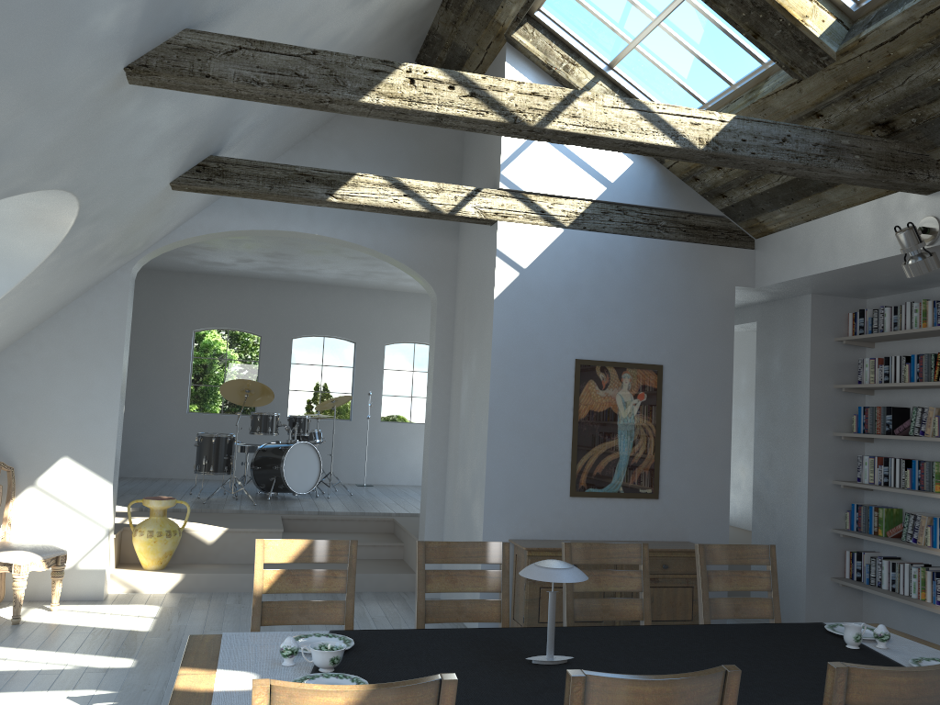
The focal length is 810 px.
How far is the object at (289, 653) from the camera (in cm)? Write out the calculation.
Edges: (290, 636), (287, 666)
Real size ≈ 10.3 cm
Size in pixels = √((290 - 287)² + (666 - 636)²) = 30 px
Depth = focal length × real size / size in pixels = 810 × 10.3 / 30 = 278.1 cm
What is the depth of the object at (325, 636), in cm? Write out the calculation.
Edges: (295, 640), (353, 640)
Real size ≈ 21.3 cm
Size in pixels = 353 - 295 = 58 px
Depth = focal length × real size / size in pixels = 810 × 21.3 / 58 = 297.5 cm
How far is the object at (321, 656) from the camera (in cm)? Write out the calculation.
Edges: (301, 648), (346, 648)
Real size ≈ 15.3 cm
Size in pixels = 346 - 301 = 45 px
Depth = focal length × real size / size in pixels = 810 × 15.3 / 45 = 275.4 cm
